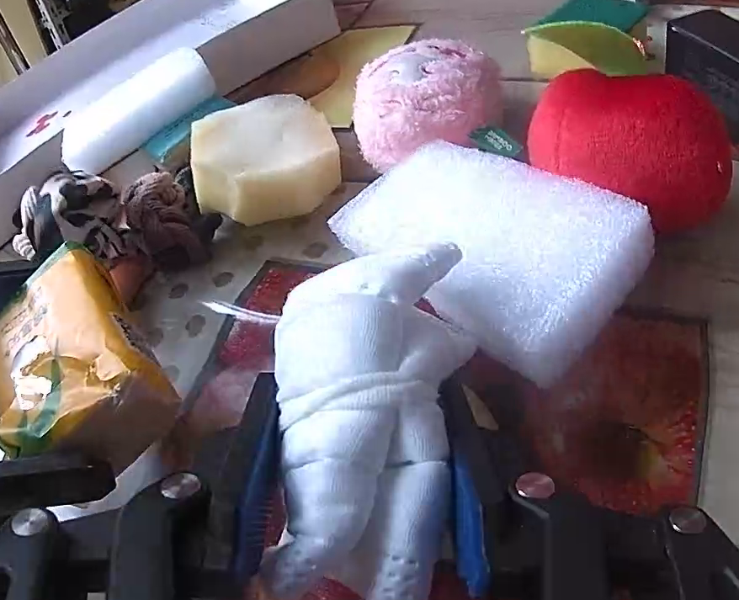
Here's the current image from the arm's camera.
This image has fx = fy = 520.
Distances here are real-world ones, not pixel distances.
The segment joining the point at (189, 414) and the point at (406, 507) has a length of 10.6 centimeters.
The point at (366, 377) lies at roughly 9.4 centimeters from the camera.
Measured from the camera, the point at (74, 50) is 41.5 centimeters away.
